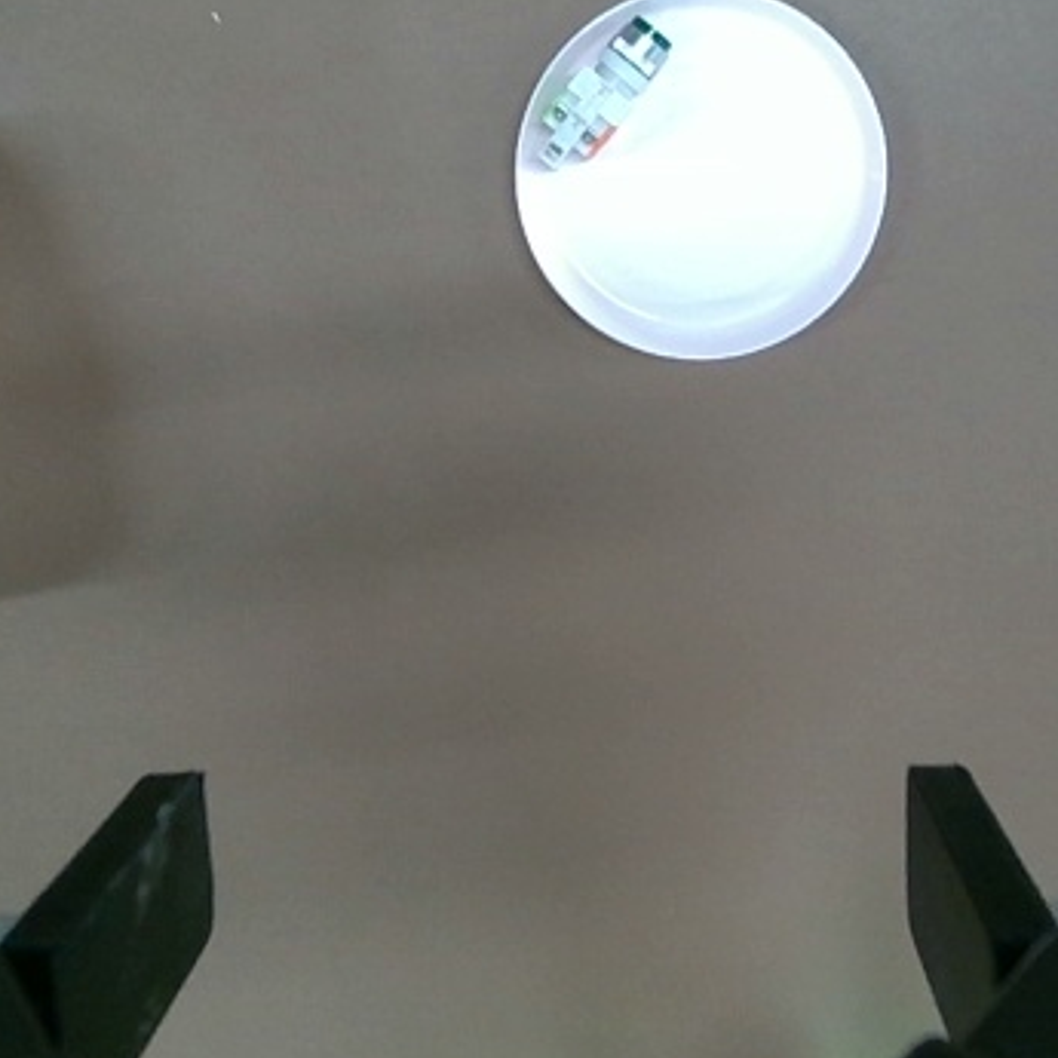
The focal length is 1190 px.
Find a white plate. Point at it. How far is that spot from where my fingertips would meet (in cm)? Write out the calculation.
Where the fingertips would meet: at (557, 792), depth: about 16.4 cm
White plate: at (709, 222), depth: about 60.5 cm
Ahead = object depth - fingertip depth = 60.5 - 16.4 = 44.1 cm
Right of the fingertips: about 4.8 cm
Down from the fingertips: about -13.0 cm
Total distance = sqrt(ahead^2 + right^2 + down^2) = sqrt(44.1^2 + 4.8^2 + (-13.0)^2) = 46.2 cm
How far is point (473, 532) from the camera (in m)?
0.644
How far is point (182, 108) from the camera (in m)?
0.607
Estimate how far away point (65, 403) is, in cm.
63.8
